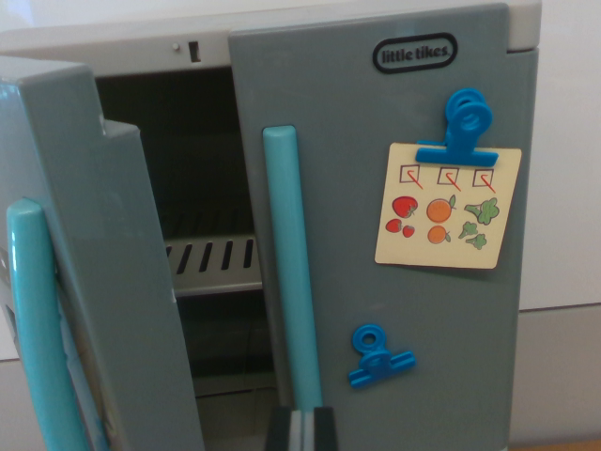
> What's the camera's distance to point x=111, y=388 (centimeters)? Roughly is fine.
28
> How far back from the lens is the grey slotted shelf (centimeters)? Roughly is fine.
49
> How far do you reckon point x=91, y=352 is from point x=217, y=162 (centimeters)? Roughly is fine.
36
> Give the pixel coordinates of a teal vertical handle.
x=289, y=263
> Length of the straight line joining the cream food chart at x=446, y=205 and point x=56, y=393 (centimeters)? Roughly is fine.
24
